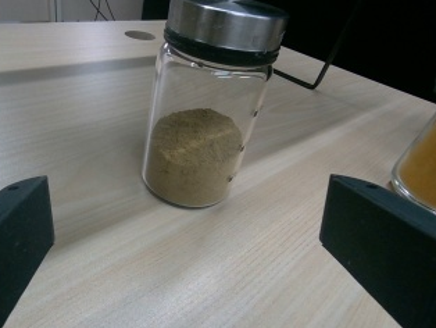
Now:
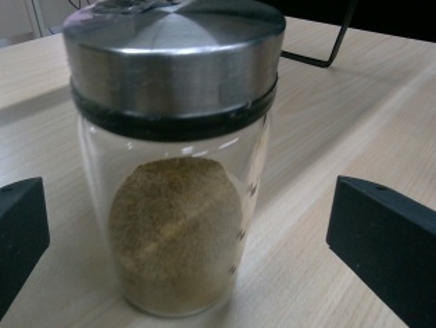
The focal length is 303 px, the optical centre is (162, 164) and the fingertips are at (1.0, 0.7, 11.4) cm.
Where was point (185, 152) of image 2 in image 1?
[220, 76]
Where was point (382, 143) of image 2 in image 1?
[342, 143]
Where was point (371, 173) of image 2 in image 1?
[330, 158]
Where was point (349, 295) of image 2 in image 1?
[301, 217]
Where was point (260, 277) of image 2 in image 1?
[244, 199]
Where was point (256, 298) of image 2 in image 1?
[239, 208]
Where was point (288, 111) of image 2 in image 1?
[277, 111]
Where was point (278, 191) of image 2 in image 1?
[263, 156]
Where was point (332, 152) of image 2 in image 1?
[306, 141]
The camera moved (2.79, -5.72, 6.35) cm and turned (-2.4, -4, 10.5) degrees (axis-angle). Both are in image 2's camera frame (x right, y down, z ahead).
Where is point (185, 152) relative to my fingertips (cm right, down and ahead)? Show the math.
In image 1: (220, 76)
Lens distortion: small
With the camera's turn undone = (220, 76) rotated by (2.4, 4, -10.5) degrees = (224, 49)
Parallax in y = 49 - 152 = -103 px
Pixels from centre = 49 - 164 = -115 px
Depth = (focal length * move down - pixels from centre * move ahead) / parallax = (303 * (-5.72) - (-115) * 6.35) / (-103) = (-1733.16 - (-730.25)) / (-103) = -1002.91 / (-103) = 9.7 cm
Right of the camera = (x - centre x) * depth / focal length = (185 - 162) * 9.7 / 303 = 0.7 cm
Down from the camera = (y - centre y) * depth / focal length = (152 - 164) * 9.7 / 303 = -0.4 cm
Offset = (right, down, depth) - fingertips = (0.7, -0.4, 9.7) - (1.0, 0.7, 11.4) = (-0.3, -1.1, -1.7) cm
Between the fingers? maybe
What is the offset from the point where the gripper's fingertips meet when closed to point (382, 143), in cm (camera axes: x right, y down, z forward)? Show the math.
In image 1: (342, 143)
Lens distortion: small
With the camera's turn undone = (342, 143) rotated by (2.4, 4, -10.5) degrees = (365, 93)
Parallax in y = 93 - 143 = -50 px
Pixels from centre = 93 - 164 = -71 px
Depth = (focal length * move down - pixels from centre * move ahead) / parallax = (303 * (-5.72) - (-71) * 6.35) / (-50) = (-1733.16 - (-450.85)) / (-50) = -1282.31 / (-50) = 25.6 cm
Right of the camera ~ 18.8 cm
Down from the camera ~ -1.8 cm
Offset = (right, down, depth) - fingertips = (18.8, -1.8, 25.6) - (1.0, 0.7, 11.4) = (17.8, -2.5, 14.2) cm
Between the fingers? no
